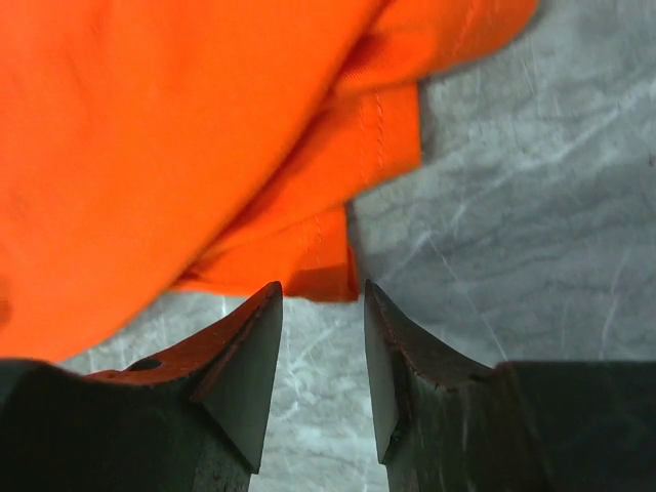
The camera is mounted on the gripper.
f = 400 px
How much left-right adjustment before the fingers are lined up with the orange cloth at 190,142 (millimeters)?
It comes to 43 millimeters to the left.
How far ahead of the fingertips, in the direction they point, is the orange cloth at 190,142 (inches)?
1.2 inches more.
